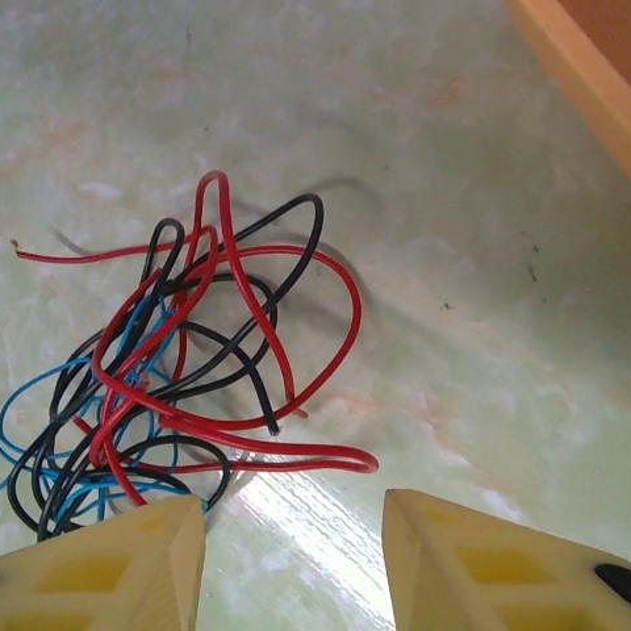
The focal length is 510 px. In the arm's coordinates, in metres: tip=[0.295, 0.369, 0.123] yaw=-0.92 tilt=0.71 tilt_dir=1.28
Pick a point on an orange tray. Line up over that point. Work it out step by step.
Orange tray: pixel (623, 58)
Where the gripper would land: (423, 444)
Gap right in the picture ≈ 0.072 m
Gap up in the picture ≈ 0.125 m
Picture right, in the arm's axes = (cos(yaw), sin(yaw)) = (cos(-0.92), sin(-0.92)) = (0.606, -0.796)
Picture up, in the arm's axes = (-sin(yaw), cos(yaw)) = (0.796, 0.606)
Move = gap right × picture right + gap up × picture up = 0.072 × (0.606, -0.796) + 0.125 × (0.796, 0.606) = (0.143, 0.018) m
Target = tip + move = (0.295, 0.369) + (0.143, 0.018) = (0.438, 0.387) m
Length of the move = √(0.143² + 0.018²) = 0.144 m
Lined up before moving (within 0.02 m)? 0.144 ≥ 0.02, so no
